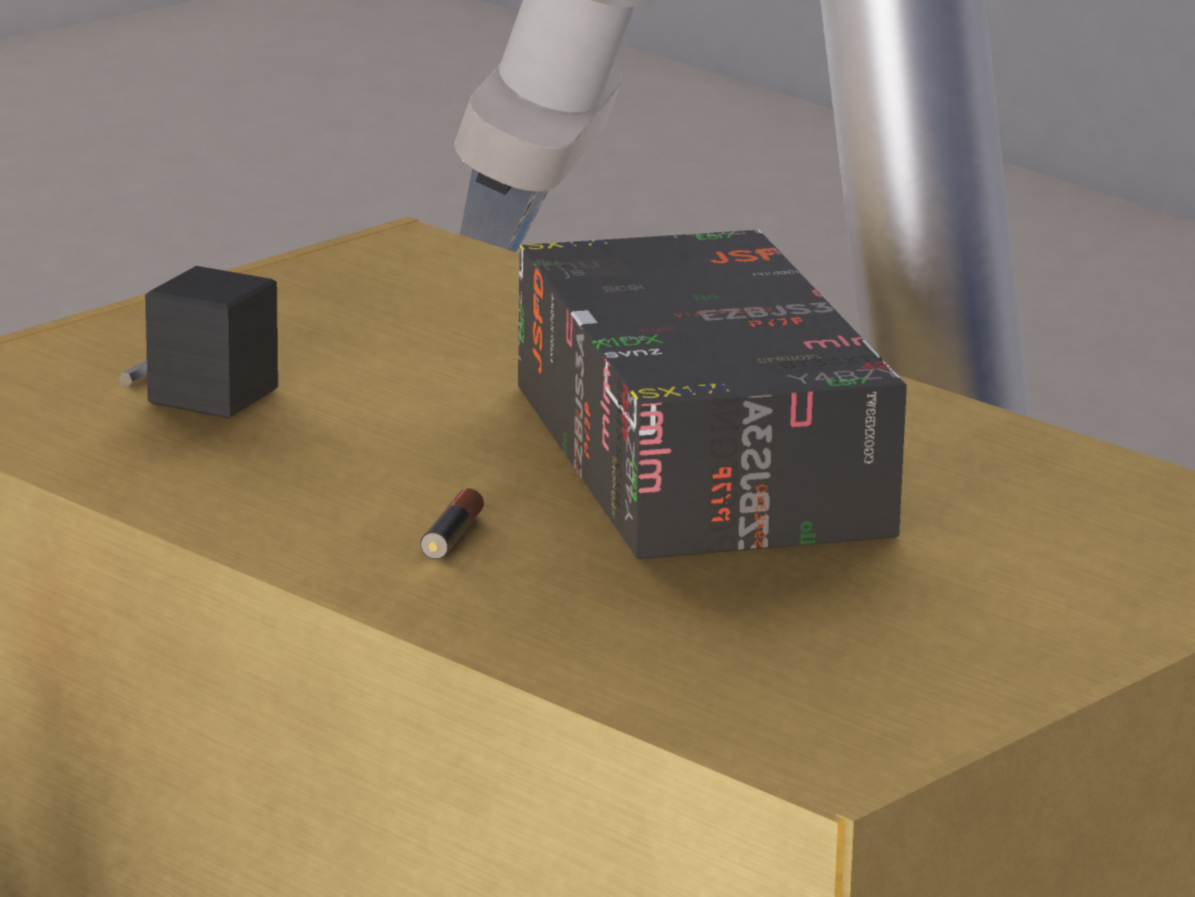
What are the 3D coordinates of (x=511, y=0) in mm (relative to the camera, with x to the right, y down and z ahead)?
(-125, -649, 5655)

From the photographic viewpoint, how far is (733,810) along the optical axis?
1.223 metres

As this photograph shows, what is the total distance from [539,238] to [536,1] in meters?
2.871

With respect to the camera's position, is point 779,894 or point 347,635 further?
point 347,635

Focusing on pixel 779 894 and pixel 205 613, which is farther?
pixel 205 613

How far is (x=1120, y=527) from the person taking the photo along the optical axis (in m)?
1.419

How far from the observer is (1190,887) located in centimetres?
135.5

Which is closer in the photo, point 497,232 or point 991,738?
point 991,738

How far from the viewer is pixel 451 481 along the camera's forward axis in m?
1.449

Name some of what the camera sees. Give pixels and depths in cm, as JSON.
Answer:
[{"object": "block", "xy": [211, 341], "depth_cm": 149.6}]

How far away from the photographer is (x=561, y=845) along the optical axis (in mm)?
1284

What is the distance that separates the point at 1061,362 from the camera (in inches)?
169.24

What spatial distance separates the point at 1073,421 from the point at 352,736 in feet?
9.340

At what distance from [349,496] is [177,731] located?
10.6cm

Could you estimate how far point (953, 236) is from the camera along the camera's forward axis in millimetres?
1629

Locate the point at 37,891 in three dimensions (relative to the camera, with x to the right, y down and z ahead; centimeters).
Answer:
(-21.6, 17.1, 150.4)

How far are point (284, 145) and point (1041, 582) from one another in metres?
3.710

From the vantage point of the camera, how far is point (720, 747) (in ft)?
4.069
